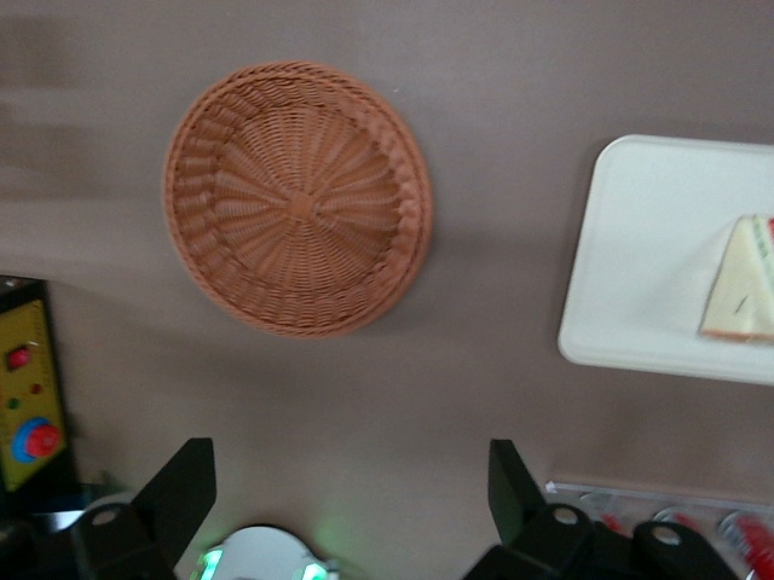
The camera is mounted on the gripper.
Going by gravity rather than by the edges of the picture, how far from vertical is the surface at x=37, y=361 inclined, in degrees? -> 2 deg
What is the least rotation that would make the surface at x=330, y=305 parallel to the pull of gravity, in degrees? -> 44 deg
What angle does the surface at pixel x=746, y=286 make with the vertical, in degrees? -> 90 deg
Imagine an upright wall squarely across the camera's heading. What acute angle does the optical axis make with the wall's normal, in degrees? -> 71 deg
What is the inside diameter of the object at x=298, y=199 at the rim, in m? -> 0.27 m
